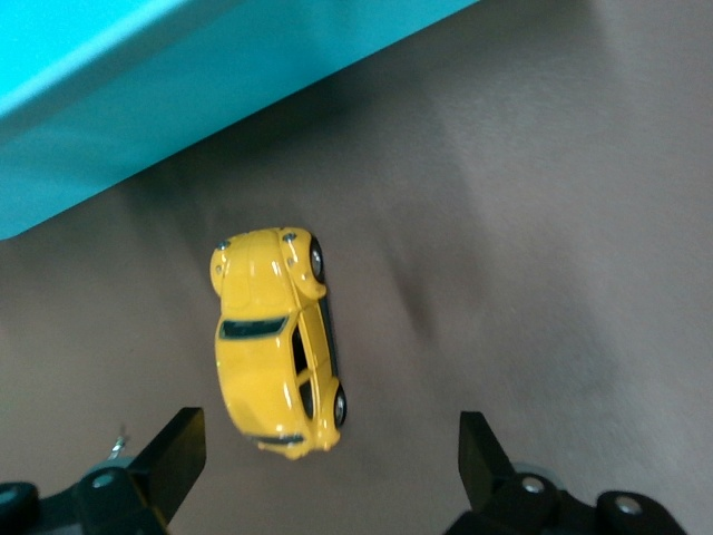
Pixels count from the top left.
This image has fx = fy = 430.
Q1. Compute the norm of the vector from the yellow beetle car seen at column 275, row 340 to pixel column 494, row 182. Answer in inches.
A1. Approx. 3.9 in.

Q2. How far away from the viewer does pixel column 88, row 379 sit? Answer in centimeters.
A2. Approx. 22.9 cm.

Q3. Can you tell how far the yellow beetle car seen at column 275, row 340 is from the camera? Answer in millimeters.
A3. Approx. 151 mm.

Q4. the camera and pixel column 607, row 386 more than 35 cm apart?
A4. No.

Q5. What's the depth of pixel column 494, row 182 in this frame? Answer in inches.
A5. Approx. 6.4 in.

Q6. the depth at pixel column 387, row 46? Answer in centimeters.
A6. Approx. 16.2 cm.

